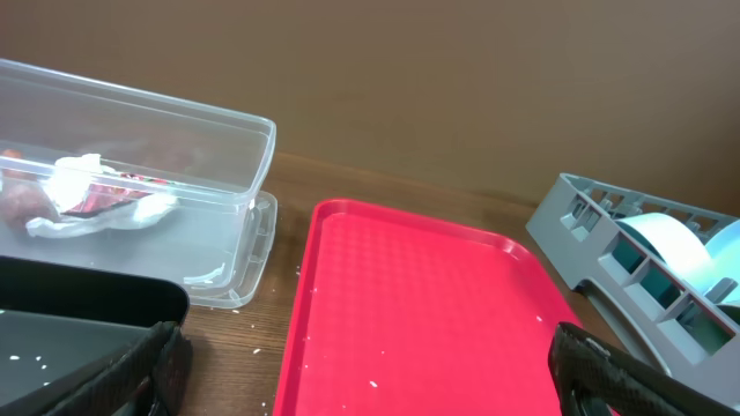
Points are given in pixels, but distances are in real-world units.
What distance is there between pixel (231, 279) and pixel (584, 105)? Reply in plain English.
The actual distance between pixel (231, 279) and pixel (584, 105) is close to 591mm.
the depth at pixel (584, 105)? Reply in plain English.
The estimated depth of pixel (584, 105) from the camera is 606mm.
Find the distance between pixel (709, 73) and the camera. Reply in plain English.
The image puts pixel (709, 73) at a depth of 595mm.
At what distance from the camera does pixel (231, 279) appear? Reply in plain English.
The camera sees pixel (231, 279) at a depth of 336mm.
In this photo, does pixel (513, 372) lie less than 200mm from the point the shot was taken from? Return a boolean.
False
